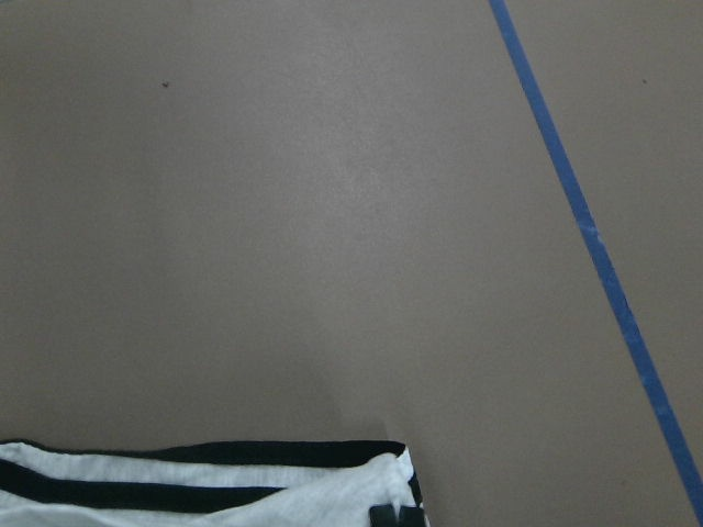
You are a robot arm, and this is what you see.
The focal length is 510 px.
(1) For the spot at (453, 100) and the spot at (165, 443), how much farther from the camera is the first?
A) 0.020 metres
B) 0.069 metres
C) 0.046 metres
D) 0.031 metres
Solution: B
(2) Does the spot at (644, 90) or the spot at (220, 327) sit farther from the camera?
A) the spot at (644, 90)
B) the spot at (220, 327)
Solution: A
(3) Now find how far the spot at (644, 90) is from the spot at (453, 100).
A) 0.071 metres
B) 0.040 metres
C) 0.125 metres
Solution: C
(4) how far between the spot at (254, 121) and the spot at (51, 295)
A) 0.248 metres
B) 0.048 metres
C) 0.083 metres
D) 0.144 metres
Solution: D
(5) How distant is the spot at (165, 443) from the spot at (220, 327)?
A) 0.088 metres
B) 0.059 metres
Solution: B
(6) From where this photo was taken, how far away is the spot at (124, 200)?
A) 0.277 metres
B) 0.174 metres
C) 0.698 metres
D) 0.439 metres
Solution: A
